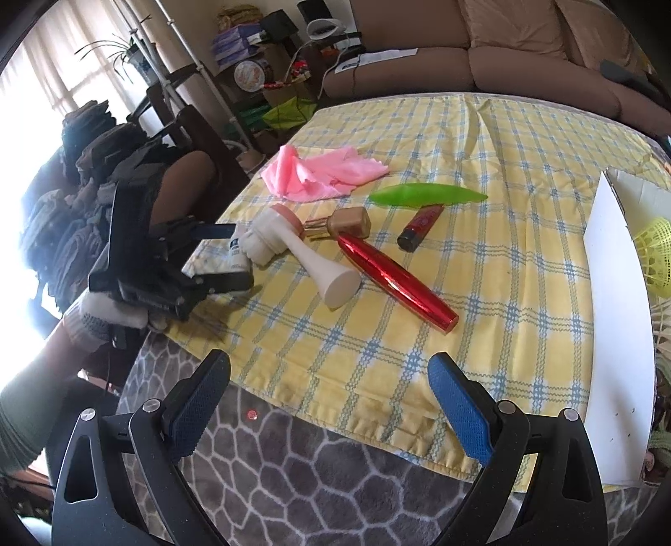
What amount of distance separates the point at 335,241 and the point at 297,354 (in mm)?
103

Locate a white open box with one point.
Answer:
[617,318]

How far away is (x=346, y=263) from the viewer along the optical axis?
208 millimetres

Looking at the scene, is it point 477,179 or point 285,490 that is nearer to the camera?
point 285,490

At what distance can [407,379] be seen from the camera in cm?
13.8

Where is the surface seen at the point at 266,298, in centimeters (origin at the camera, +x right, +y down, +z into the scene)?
(-5.4, 1.7, 21.9)

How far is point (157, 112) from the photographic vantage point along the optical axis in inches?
28.51

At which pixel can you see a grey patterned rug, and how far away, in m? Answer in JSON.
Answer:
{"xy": [315, 470], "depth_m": 0.125}

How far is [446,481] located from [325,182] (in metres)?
0.276

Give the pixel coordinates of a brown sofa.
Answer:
(524, 55)

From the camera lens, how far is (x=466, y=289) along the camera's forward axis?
155mm

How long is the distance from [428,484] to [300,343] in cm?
12.7

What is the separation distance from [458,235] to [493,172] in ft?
0.319

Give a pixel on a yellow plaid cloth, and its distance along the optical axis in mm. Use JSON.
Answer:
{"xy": [524, 139], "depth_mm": 223}

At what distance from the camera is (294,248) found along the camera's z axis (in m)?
0.213

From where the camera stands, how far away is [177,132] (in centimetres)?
68.5

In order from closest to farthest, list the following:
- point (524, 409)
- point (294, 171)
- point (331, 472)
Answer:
point (524, 409), point (331, 472), point (294, 171)

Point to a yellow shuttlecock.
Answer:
(654, 251)

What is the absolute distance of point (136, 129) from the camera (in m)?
0.643

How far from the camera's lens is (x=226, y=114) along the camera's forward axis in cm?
96.3

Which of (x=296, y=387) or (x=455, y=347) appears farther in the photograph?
(x=296, y=387)

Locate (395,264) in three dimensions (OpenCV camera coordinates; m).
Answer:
(0.045, -0.010, 0.176)
